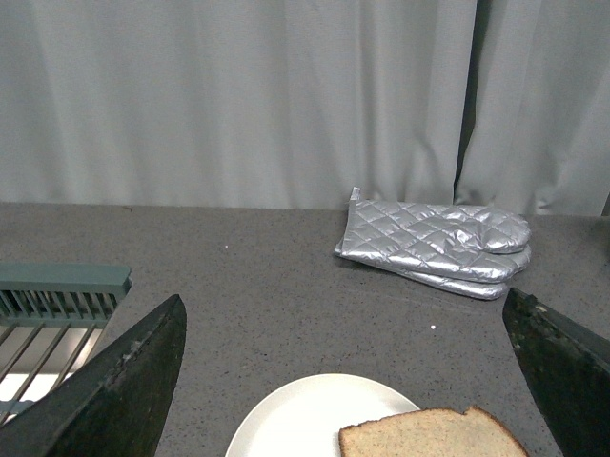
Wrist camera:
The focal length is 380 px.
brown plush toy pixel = Not in the image.
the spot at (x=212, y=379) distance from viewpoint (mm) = 376
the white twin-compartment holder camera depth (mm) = No white twin-compartment holder in this image.
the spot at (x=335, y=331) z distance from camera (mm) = 428
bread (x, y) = (x=434, y=436)
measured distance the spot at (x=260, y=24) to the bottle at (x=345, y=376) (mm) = No bottle visible.
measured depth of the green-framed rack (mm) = 496
